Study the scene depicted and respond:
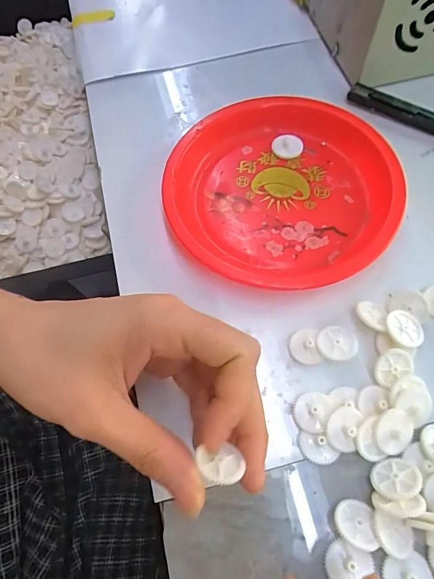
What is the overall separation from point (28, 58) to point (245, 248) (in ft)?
1.733

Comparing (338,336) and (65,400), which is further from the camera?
(338,336)

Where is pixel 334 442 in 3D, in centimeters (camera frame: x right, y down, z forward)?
(6.0, 7.8, 19.9)

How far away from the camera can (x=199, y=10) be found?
467mm

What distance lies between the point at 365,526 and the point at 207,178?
229 millimetres

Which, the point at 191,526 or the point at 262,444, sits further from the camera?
the point at 191,526

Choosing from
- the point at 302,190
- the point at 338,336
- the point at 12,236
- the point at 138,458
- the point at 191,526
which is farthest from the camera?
the point at 12,236

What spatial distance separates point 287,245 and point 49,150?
14.46 inches

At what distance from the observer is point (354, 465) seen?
0.199 meters

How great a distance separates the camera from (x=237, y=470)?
0.547 ft

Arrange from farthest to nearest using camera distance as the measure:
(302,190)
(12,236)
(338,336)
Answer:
(12,236)
(302,190)
(338,336)

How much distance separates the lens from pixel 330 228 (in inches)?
10.18

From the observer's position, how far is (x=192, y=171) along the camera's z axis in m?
0.278

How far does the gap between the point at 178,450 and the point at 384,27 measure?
0.299m

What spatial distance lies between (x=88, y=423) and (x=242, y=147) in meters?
0.221

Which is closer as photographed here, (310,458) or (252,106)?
(310,458)

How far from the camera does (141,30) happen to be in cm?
53.7

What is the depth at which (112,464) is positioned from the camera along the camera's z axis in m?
0.294

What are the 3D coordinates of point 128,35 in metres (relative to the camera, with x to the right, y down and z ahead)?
(-0.126, -0.361, 0.559)

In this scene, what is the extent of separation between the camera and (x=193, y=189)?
27.5 cm

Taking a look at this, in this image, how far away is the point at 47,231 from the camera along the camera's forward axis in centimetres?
43.8

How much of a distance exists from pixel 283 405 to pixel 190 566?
88mm

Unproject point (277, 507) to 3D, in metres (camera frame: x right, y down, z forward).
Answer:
(0.030, 0.108, 0.194)
